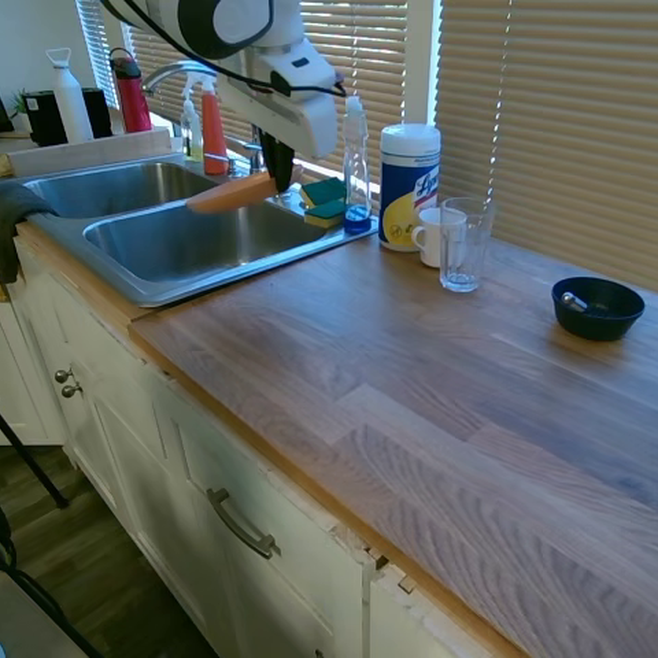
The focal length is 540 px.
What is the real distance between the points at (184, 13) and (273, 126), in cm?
20.5
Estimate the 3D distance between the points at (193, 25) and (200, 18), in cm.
0.9
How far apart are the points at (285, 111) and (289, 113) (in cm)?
0.8
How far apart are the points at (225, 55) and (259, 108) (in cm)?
15.2
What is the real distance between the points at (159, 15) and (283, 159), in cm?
24.6
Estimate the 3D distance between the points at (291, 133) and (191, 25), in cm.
18.9
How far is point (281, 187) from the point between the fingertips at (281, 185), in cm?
1.2
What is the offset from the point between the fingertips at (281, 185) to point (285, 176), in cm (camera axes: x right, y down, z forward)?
0.9, -0.8, -2.2
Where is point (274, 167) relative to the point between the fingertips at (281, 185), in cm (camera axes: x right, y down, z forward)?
-0.4, -1.6, -3.4
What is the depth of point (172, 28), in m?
0.521
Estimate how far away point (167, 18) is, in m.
0.515
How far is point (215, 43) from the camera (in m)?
0.524
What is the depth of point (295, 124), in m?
0.661
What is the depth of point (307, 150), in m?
0.672
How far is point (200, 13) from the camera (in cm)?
50.0
